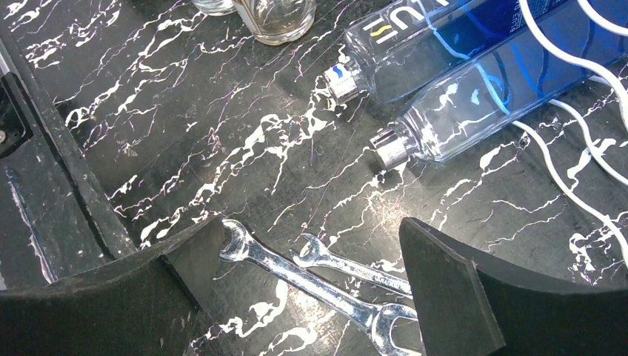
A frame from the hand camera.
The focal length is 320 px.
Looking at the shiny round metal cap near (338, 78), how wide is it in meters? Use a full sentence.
From the image, the width of the shiny round metal cap near (338, 78) is estimated at 0.022 metres.
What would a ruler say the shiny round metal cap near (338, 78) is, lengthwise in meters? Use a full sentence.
In the real world, the longest dimension of the shiny round metal cap near (338, 78) is about 0.032 metres.
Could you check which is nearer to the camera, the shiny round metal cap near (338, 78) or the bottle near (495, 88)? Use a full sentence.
Between the shiny round metal cap near (338, 78) and the bottle near (495, 88), the one that comes first in depth is the bottle.
